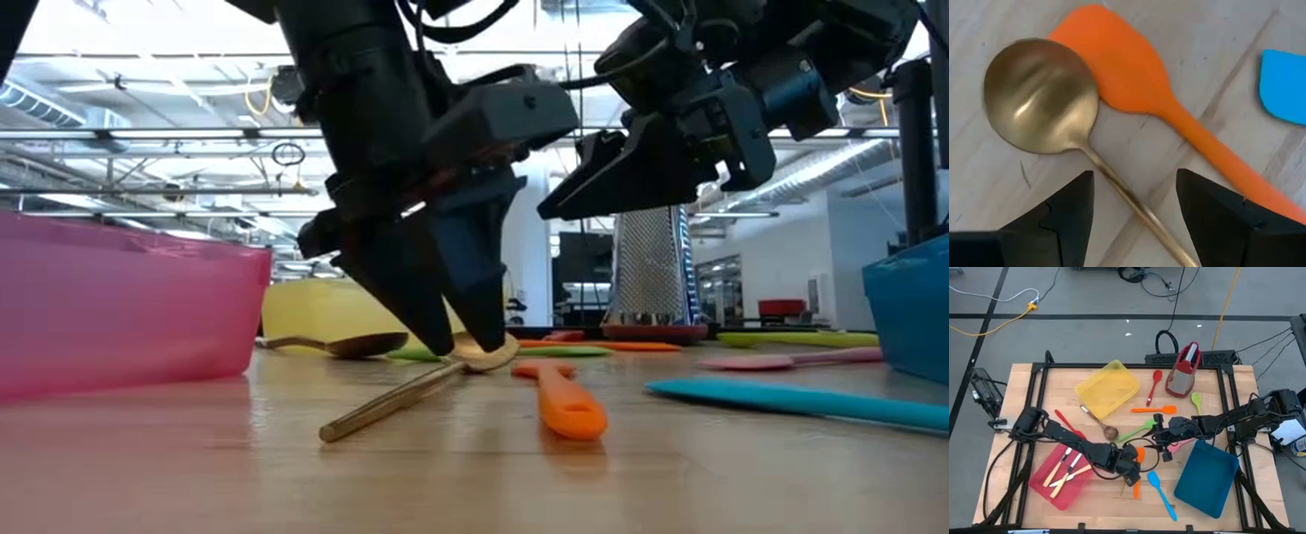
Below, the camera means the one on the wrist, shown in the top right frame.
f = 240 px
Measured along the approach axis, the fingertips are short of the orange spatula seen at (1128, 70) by 3.2 centimetres.
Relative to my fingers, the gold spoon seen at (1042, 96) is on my left.
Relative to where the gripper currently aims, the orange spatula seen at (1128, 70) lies 0.2 centimetres to the left and 4.5 centimetres up.
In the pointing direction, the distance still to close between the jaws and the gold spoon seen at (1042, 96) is 0.9 centimetres.
